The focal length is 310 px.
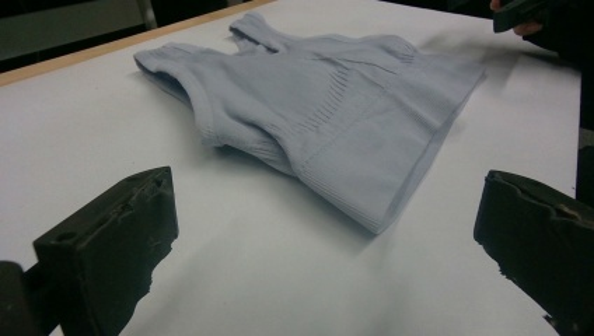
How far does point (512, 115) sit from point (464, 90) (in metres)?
0.052

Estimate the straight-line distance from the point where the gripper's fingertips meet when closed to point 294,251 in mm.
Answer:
75

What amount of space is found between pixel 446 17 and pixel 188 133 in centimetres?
50.9

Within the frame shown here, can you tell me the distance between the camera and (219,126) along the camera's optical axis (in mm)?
214

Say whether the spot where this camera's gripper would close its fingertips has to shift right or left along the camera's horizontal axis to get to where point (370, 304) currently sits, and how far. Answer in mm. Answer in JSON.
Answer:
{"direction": "right", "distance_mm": 27}

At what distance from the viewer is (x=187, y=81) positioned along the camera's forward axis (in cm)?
25.2

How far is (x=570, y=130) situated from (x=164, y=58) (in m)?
0.399

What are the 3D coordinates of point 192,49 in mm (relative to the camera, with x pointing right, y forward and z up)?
(-110, 317, 125)

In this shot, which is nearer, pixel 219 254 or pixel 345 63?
pixel 219 254

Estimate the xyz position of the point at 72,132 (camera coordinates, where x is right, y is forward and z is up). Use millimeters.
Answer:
(-197, 263, 32)

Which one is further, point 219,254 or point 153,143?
point 153,143

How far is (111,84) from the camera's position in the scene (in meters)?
0.331

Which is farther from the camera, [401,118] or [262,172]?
[401,118]

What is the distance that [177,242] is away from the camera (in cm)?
17.9

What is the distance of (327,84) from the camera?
0.839 feet

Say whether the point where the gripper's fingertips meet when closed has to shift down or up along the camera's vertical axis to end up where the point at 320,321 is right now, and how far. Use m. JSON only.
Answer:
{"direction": "down", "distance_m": 0.067}

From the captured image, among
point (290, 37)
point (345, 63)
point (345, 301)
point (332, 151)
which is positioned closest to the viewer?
point (345, 301)

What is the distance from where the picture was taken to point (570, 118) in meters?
0.287

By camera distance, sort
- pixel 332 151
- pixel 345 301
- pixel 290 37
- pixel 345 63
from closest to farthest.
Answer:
pixel 345 301 < pixel 332 151 < pixel 345 63 < pixel 290 37

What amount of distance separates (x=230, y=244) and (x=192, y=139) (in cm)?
11.5

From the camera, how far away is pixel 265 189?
213mm

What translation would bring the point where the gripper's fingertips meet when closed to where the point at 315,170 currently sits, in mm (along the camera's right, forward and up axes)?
(2, 77, 6)

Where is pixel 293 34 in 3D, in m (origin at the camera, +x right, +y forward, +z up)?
(-0.006, 0.458, 0.203)

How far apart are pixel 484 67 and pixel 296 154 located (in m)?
0.293

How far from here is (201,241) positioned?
0.591 ft

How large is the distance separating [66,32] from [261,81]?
164.5 cm

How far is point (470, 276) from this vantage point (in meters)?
0.164
